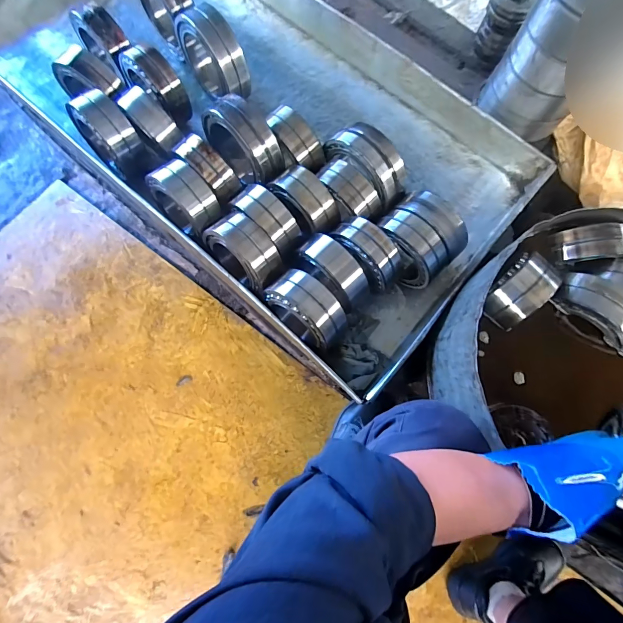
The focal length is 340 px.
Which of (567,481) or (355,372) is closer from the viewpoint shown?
(567,481)

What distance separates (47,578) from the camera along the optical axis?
0.69 metres

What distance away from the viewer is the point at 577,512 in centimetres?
30.1

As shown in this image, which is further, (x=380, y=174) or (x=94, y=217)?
(x=94, y=217)

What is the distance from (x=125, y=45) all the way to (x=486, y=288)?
0.89 metres

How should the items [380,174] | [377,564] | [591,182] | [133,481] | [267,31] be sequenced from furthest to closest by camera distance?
[267,31], [591,182], [133,481], [380,174], [377,564]

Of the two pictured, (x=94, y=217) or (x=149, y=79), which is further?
(x=94, y=217)

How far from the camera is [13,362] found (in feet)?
2.48

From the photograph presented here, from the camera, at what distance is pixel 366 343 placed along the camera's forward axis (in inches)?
28.79

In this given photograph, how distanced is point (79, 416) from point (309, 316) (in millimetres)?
630

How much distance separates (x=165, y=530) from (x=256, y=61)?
115.7 centimetres

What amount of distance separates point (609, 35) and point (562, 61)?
1.20 m

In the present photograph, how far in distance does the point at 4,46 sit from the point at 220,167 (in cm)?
73.0

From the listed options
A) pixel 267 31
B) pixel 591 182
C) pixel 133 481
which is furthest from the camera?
pixel 267 31

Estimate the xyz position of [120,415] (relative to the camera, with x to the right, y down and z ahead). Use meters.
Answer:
(-0.437, 0.236, 0.777)

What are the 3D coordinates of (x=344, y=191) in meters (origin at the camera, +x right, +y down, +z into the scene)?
(0.067, -0.239, 0.679)

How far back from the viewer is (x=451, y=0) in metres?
1.10

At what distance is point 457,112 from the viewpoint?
2.676 ft

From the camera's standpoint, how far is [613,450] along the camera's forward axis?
0.35 meters

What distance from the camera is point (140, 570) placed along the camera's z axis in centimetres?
66.7

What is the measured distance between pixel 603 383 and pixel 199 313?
0.83 meters

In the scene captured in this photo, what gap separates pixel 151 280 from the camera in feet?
2.77

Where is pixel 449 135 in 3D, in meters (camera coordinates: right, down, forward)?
(0.349, -0.446, 0.864)
